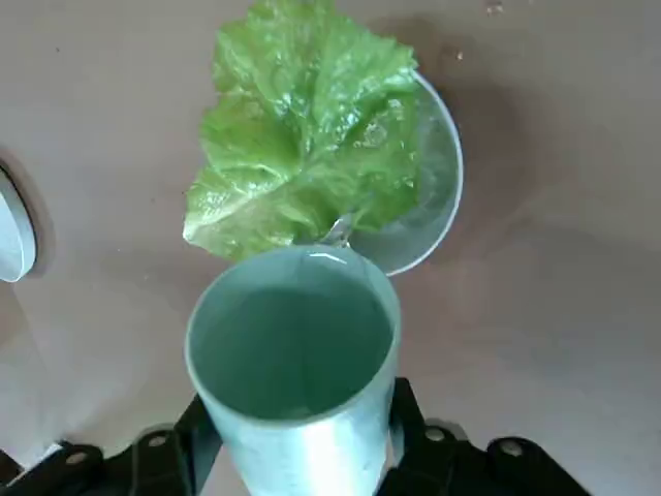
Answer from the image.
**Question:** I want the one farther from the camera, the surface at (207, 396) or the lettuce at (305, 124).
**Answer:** the lettuce at (305, 124)

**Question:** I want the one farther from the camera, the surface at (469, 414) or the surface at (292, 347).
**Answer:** the surface at (469, 414)

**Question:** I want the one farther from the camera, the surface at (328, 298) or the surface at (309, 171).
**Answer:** the surface at (309, 171)

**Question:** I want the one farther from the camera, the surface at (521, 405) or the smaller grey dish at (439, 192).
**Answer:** the surface at (521, 405)

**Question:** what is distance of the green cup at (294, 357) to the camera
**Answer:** 172 mm

